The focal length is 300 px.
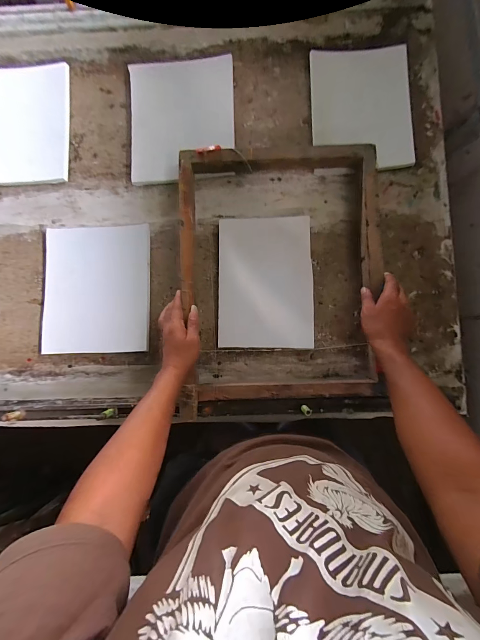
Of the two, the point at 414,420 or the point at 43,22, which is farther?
the point at 43,22

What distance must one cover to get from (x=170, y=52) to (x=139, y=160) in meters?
0.26

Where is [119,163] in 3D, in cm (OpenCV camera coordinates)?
(-26.1, -33.9, 64.8)

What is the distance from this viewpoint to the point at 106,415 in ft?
1.80

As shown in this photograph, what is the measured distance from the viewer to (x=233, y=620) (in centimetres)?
21.1

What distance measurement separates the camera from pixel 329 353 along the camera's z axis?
61.2 cm

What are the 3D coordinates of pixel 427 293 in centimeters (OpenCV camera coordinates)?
(38.9, -5.6, 62.0)

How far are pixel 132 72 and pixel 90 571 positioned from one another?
0.84 m

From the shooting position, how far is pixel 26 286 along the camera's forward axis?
634 mm

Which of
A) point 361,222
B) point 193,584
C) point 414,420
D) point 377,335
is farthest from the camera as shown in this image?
point 361,222

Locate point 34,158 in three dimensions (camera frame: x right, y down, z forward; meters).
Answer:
(-0.445, -0.350, 0.648)

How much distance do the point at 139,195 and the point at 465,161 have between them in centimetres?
94.9

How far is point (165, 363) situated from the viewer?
21.31 inches

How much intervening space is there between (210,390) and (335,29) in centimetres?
80.6

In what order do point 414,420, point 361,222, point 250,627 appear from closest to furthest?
point 250,627, point 414,420, point 361,222

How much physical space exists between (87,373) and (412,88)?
914mm

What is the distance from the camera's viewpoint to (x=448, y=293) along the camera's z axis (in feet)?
2.03

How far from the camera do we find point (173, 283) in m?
0.63

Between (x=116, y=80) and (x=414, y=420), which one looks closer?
(x=414, y=420)

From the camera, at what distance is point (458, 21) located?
0.90 meters

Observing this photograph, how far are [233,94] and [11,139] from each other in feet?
1.61

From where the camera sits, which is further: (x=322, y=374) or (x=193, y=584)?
(x=322, y=374)

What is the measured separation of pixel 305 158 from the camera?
61.3 centimetres
